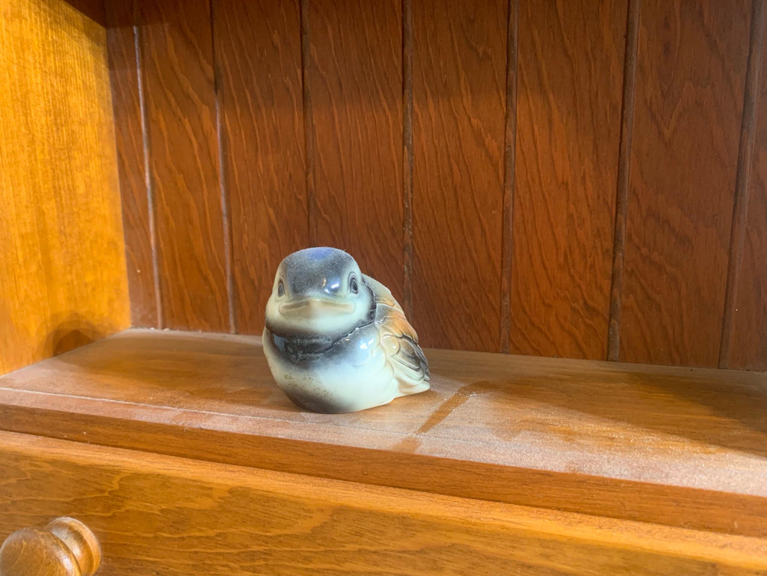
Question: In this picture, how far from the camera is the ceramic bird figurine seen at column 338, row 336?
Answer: 0.392 meters

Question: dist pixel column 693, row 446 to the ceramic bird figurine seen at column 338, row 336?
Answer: 0.156 meters

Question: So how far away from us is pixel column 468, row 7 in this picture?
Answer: 0.474 meters

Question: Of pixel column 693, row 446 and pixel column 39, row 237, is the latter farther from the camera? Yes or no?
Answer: Yes

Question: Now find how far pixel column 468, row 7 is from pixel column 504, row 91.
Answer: 0.048 meters

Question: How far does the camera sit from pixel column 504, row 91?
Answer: 0.477 meters

